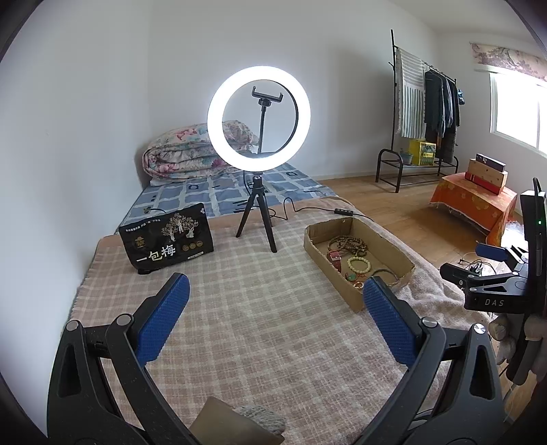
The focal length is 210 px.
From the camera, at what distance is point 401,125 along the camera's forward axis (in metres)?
1.637

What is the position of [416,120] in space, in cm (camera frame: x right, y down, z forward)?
(149.0, -99.9, 166.7)

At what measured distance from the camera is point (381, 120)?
1.990 meters

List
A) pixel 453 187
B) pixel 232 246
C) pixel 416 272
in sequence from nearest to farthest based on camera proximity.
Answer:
pixel 416 272 < pixel 232 246 < pixel 453 187

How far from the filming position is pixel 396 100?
61.42 inches

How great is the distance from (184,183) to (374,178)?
1.957 meters

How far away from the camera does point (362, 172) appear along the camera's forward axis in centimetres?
221.6

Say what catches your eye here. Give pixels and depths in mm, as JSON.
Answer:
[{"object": "pink checked blanket", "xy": [260, 329], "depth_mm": 347}, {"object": "shallow brown cardboard box", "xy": [356, 294], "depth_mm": 349}]

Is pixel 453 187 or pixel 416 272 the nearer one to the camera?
pixel 416 272

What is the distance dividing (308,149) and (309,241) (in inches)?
63.30

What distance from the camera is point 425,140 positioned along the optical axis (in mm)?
1921

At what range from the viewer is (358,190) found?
1852mm

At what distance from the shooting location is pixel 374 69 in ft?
5.550

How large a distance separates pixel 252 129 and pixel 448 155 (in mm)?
2313

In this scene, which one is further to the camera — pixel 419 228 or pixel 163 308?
pixel 419 228

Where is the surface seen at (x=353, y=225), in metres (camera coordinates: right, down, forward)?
(0.231, 0.026, 0.583)

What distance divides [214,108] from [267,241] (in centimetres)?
38.6

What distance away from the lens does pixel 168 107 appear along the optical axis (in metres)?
1.358
